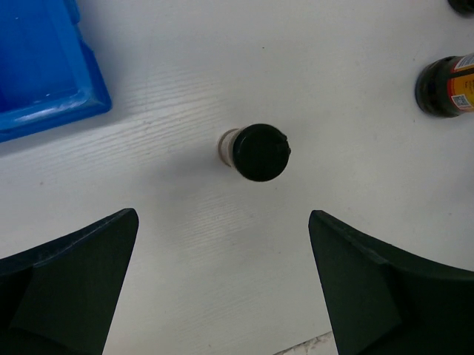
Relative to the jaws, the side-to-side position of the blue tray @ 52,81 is 15.9 centimeters left.
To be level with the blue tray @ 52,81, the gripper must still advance 15.0 centimeters.
